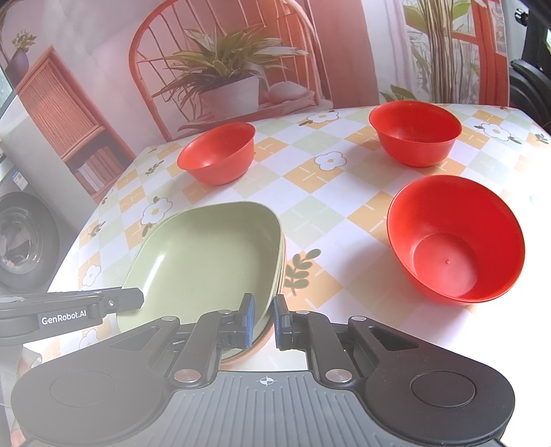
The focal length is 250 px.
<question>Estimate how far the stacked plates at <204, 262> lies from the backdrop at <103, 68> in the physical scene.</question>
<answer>57.5 cm</answer>
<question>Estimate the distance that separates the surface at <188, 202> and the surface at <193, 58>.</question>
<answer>35.5 cm</answer>
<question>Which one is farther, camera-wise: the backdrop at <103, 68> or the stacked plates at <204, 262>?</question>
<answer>The backdrop</answer>
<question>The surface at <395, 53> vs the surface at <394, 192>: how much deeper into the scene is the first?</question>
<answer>14.4 cm</answer>
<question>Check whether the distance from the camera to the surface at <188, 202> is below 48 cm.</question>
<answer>Yes</answer>
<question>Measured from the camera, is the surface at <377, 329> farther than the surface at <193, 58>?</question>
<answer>No</answer>
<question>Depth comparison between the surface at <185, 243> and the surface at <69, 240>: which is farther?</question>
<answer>The surface at <69, 240></answer>
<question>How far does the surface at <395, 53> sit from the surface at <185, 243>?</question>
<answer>57.4 cm</answer>
